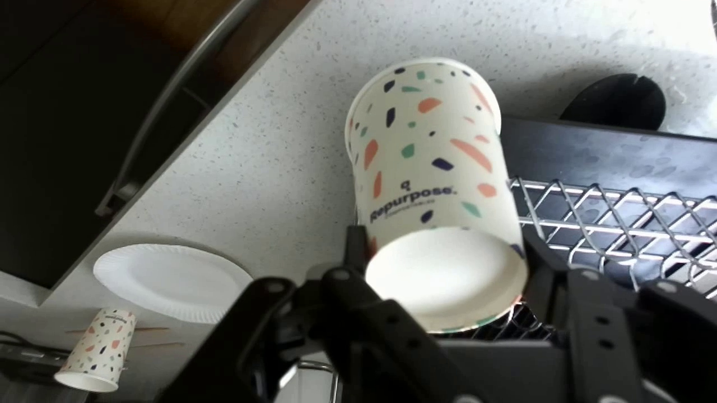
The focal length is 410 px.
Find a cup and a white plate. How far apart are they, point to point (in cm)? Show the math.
Cup: at (437, 213), depth ≈ 13.3 cm
White plate: at (175, 279), depth ≈ 58.9 cm
Gap in the image plane ≈ 31.0 cm
Depth gap = 58.9 − 13.3 = 45.6 cm
Total distance = √(gap in the image plane² + depth gap²) = √(31.0² + 45.6²) = 55.1 cm
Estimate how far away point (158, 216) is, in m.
0.479
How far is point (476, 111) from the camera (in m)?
0.176
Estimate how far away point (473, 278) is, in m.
0.152
